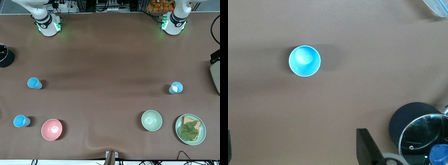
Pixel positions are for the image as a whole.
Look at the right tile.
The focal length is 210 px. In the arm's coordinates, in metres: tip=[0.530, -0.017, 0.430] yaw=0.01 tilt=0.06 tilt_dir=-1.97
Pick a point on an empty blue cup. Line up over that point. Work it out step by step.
Empty blue cup: pixel (305, 61)
Where the gripper would land: (306, 49)
Gap right in the image: about -0.004 m
Gap up in the image: about -0.035 m
Image right, in the arm's axes = (cos(yaw), sin(yaw)) = (cos(0.01), sin(0.01)) = (1.000, 0.010)
Image up, in the arm's axes = (-sin(yaw), cos(yaw)) = (-0.010, 1.000)
Move = gap right * image right + gap up * image up = -0.004 * (1.000, 0.010) + (-0.035) * (-0.010, 1.000) = (-0.004, -0.035) m
Goal = tip + move = (0.530, -0.017) + (-0.004, -0.035) = (0.526, -0.052) m
Length of the move = sqrt((-0.004)^2 + (-0.035)^2) = 0.035 m
Lined up before moving (within 0.02 m)? 0.035 >= 0.02, so no
